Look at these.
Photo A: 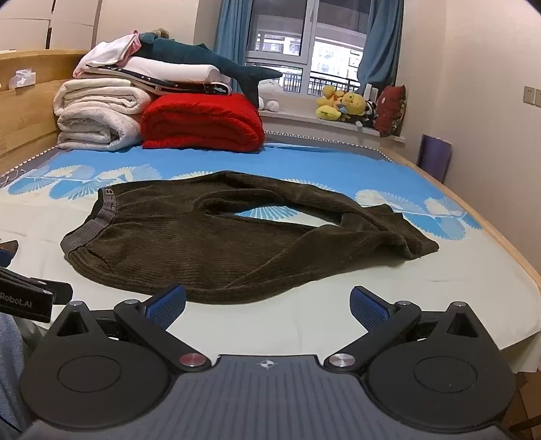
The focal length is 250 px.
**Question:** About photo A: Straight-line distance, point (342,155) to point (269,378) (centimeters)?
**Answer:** 136.9

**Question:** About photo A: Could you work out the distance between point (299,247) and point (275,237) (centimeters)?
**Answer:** 7.4

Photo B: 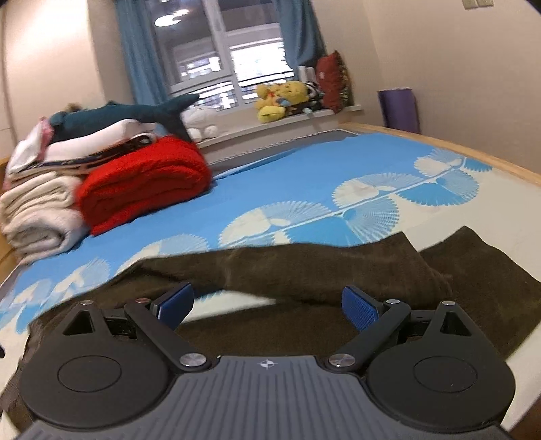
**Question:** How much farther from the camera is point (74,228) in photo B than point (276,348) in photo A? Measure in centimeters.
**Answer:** 54.6

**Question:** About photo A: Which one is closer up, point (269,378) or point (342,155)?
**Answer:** point (269,378)

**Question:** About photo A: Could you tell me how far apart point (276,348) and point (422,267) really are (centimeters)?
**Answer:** 38.9

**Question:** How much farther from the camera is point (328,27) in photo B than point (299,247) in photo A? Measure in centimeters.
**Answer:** 79.9

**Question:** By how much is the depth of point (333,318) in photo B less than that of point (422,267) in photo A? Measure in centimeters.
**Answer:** 19.4

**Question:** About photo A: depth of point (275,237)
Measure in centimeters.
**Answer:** 50.6

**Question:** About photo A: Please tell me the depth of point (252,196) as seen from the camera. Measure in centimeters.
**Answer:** 63.8

